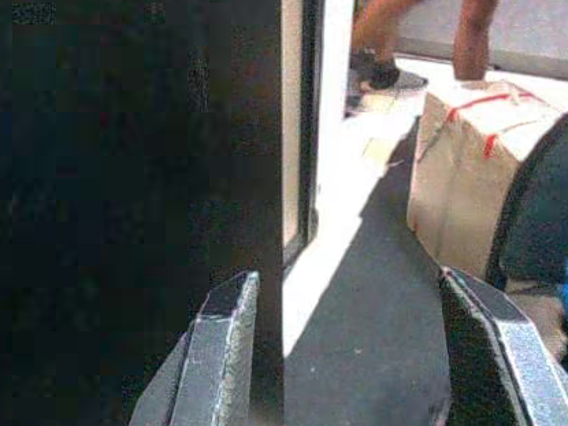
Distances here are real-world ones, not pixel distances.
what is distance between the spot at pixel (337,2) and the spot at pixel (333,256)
527 mm
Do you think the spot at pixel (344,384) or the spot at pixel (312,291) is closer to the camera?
the spot at pixel (344,384)
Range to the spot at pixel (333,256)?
1241 mm
